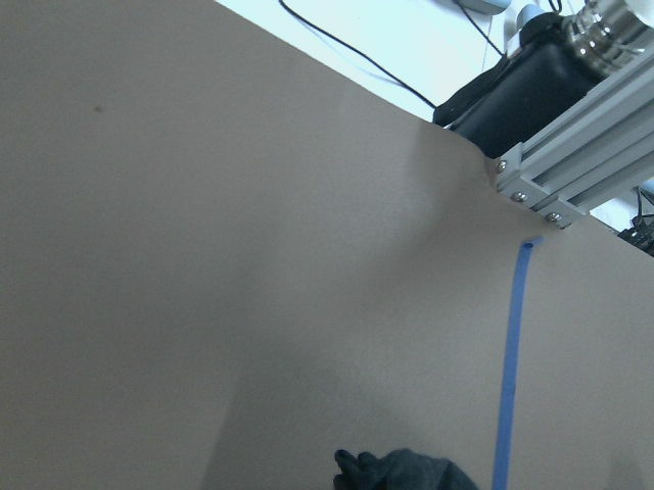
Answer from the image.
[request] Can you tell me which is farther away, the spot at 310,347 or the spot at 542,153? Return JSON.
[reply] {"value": "spot at 542,153"}
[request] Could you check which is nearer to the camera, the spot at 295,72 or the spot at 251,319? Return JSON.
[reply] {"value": "spot at 251,319"}
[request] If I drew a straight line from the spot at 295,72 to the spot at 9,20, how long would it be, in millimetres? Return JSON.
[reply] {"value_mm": 163}
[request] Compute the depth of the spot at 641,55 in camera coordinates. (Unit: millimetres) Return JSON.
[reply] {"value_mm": 268}
